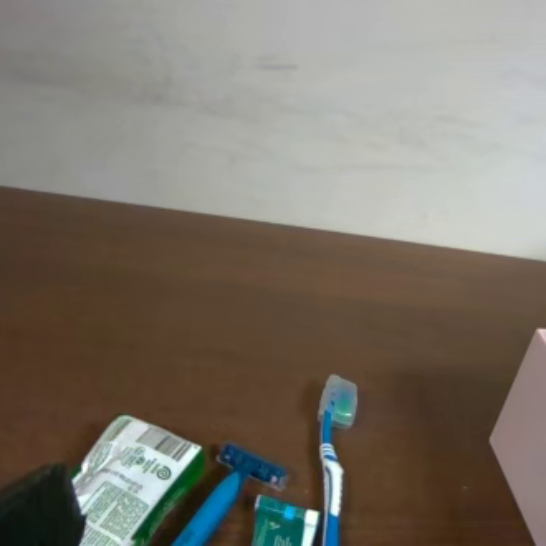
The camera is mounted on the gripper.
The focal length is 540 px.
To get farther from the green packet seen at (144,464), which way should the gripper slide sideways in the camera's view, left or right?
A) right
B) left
A

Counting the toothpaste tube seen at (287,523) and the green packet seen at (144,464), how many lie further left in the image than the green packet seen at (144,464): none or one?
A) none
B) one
A

